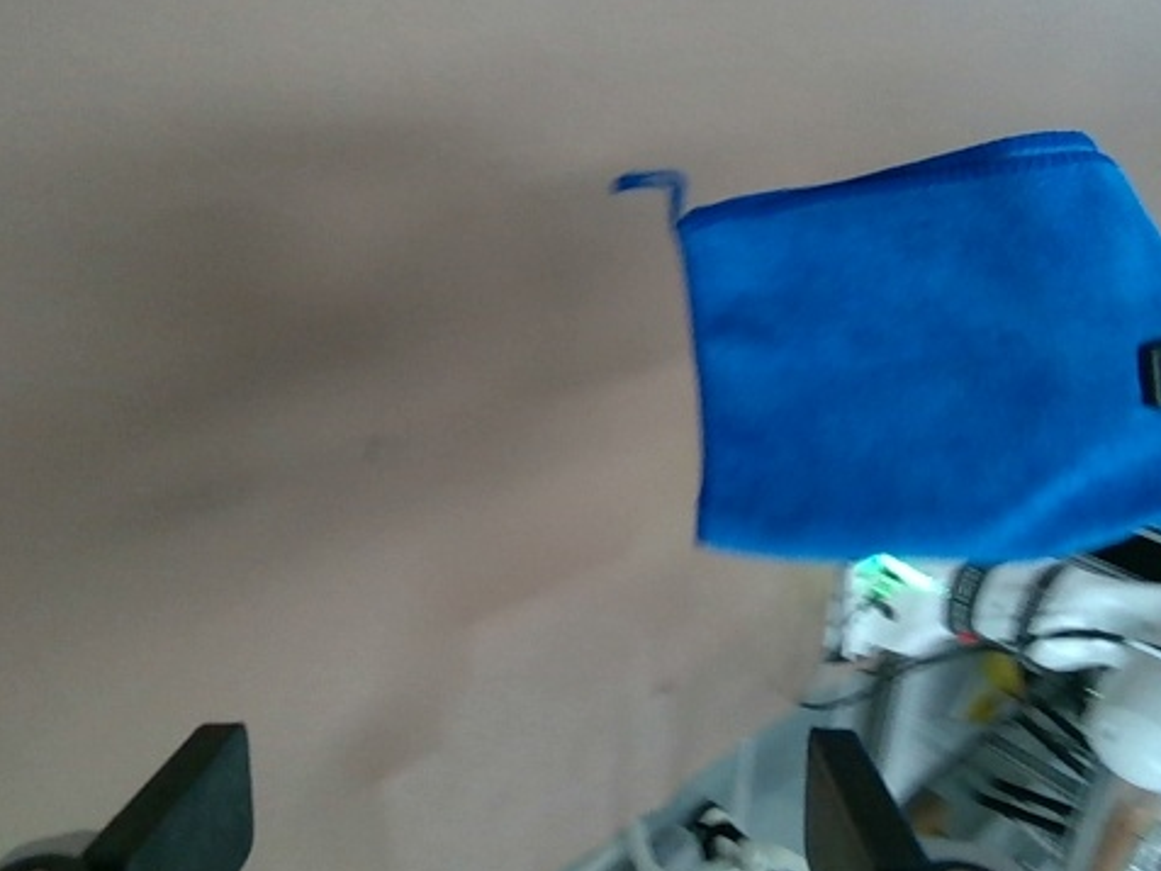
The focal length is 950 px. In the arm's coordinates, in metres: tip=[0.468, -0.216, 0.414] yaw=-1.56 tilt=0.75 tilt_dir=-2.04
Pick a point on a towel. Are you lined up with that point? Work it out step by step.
Towel: pixel (933, 356)
Where the gripper would land if lowered vertically: (27, 303)
Gap right in the picture ≈ 0.293 m
Gap up in the picture ≈ -0.014 m
Picture right, in the arm's axes = (cos(yaw), sin(yaw)) = (cos(-1.56), sin(-1.56)) = (0.011, -1.000)
Picture up, in the arm's axes = (-sin(yaw), cos(yaw)) = (1.000, 0.011)
Move = gap right × picture right + gap up × picture up = 0.293 × (0.011, -1.000) + (-0.014) × (1.000, 0.011) = (-0.011, -0.293) m
New position = tip + move = (0.468, -0.216) + (-0.011, -0.293) = (0.457, -0.509) m
Distance to move = √((-0.011)² + (-0.293)²) = 0.293 m
Lined up (within 0.02 m)? 0.293 ≥ 0.02, so no
